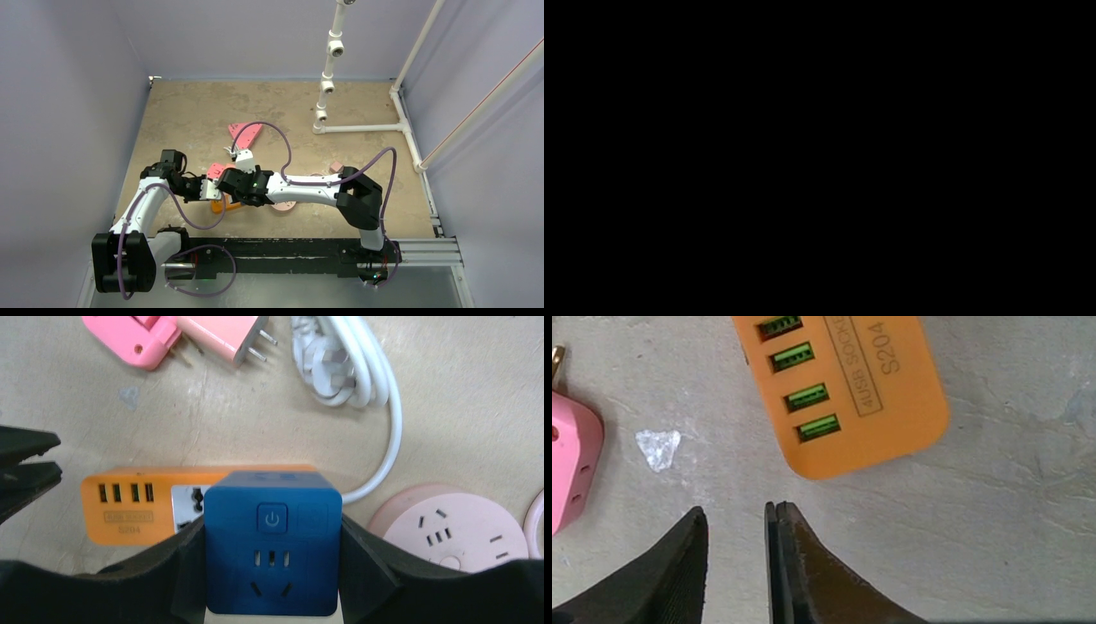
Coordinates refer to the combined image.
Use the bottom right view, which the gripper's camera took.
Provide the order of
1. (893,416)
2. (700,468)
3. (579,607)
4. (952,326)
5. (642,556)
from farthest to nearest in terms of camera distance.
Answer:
(700,468), (952,326), (893,416), (642,556), (579,607)

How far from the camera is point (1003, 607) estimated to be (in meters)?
0.198

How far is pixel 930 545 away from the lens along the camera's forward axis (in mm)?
195

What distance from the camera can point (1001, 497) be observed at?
18.7 centimetres

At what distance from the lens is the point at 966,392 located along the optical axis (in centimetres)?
17.9

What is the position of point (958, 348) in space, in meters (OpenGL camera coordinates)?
(0.043, 0.039, -0.175)

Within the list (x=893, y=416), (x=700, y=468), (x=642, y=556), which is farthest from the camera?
(x=700, y=468)

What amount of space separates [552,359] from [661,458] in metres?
0.054

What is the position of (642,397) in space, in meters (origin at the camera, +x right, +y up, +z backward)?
(-0.067, 0.027, -0.190)

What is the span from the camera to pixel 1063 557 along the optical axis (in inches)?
7.52

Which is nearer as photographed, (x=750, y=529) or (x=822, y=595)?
(x=822, y=595)

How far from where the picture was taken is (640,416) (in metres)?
0.192

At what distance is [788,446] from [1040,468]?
0.282 ft

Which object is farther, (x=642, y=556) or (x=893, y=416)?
(x=893, y=416)

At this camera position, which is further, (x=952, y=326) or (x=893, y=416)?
(x=952, y=326)

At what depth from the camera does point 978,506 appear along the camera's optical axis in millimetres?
189

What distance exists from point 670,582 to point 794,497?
10.5 cm

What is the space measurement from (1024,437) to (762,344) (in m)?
0.092

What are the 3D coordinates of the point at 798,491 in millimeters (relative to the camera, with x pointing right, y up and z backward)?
(-10, -8, -194)

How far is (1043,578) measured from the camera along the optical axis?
0.194 metres

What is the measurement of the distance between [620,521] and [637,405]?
0.047 metres

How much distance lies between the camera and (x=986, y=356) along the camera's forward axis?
175 millimetres

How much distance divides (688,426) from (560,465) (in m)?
0.047
